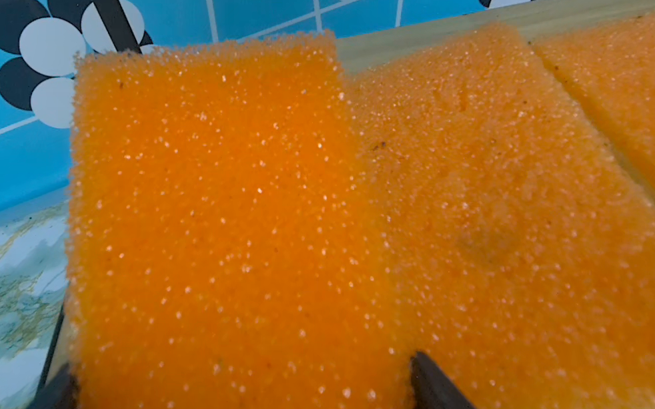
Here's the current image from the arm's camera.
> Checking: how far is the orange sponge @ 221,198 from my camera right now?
Approximately 9.6 centimetres.
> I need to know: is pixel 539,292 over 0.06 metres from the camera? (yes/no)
Yes.
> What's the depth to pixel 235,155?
About 9.9 centimetres.
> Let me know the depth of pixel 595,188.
Somewhere near 13.7 centimetres.
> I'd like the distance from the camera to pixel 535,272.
About 12.5 centimetres from the camera.
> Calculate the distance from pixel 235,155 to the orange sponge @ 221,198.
Around 1.0 centimetres, point to point.
